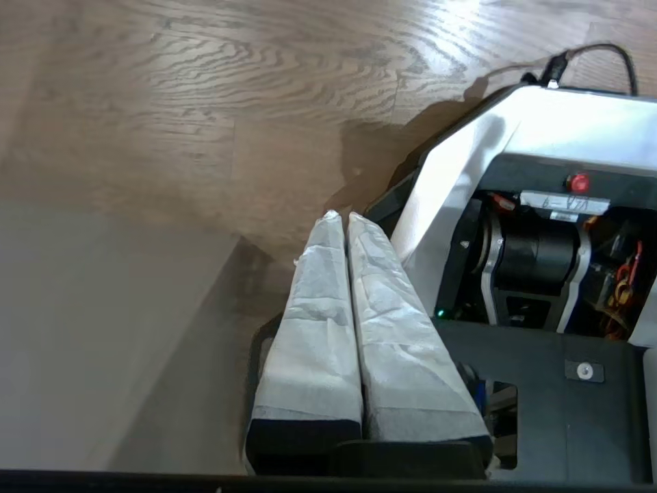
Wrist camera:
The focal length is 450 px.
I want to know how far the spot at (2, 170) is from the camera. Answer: That's 35.7 in.
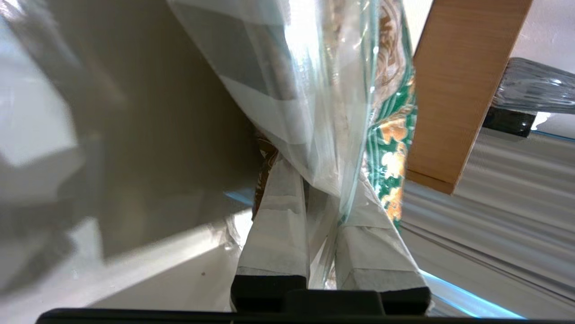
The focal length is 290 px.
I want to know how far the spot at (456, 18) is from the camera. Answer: That's 20.1 in.
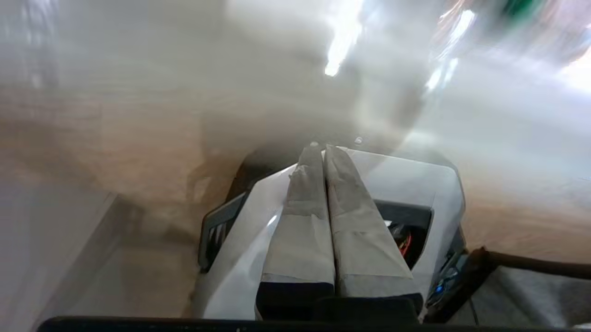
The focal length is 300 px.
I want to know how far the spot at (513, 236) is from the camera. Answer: That's 41.1 in.
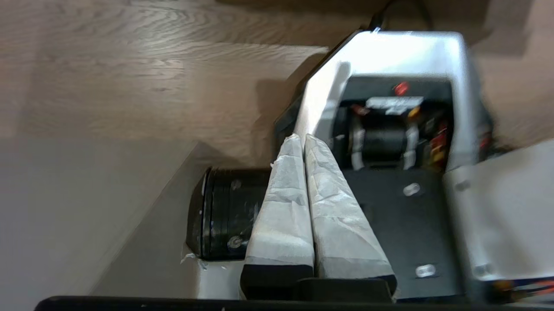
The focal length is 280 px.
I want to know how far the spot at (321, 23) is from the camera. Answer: That's 32.7 in.
